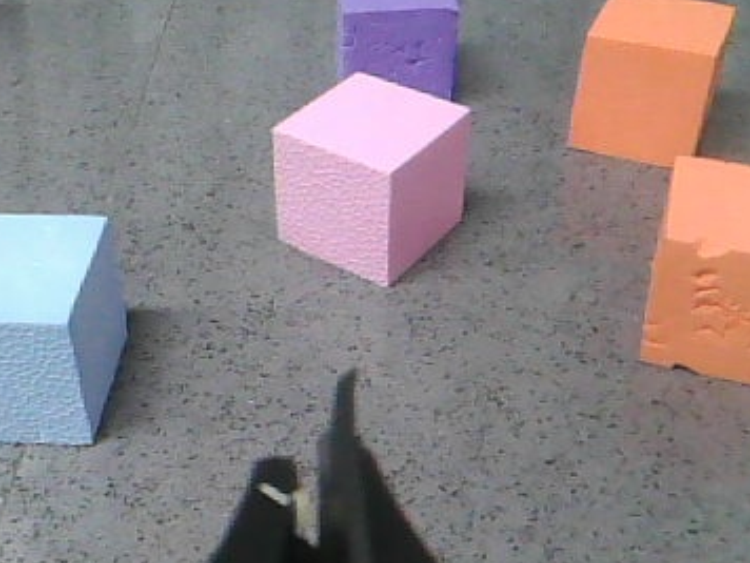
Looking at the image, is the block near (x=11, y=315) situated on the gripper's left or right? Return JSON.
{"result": "left"}
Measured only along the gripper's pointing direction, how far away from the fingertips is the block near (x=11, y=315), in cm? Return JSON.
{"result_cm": 21.5}
